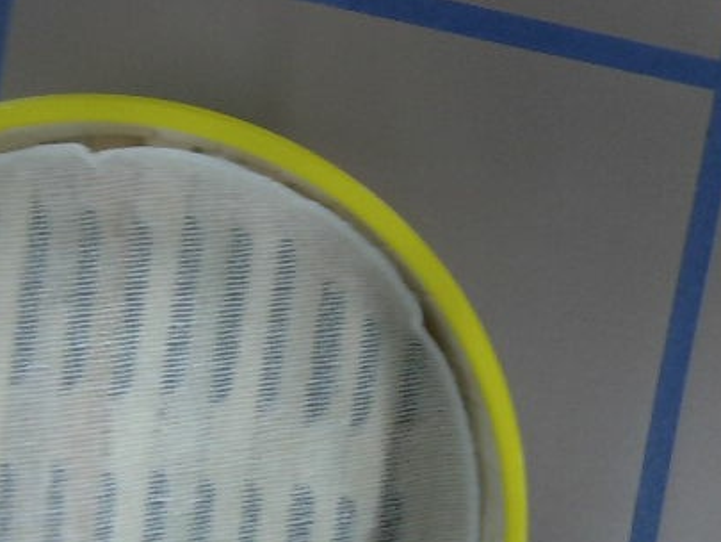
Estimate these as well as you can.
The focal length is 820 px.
Let me know the depth of the spot at pixel (522, 236). ~269 mm
How far from the spot at pixel (262, 8) is the spot at pixel (629, 88)? ~120 mm
What's the z-distance of the spot at pixel (251, 460) from the camera? ~238 mm
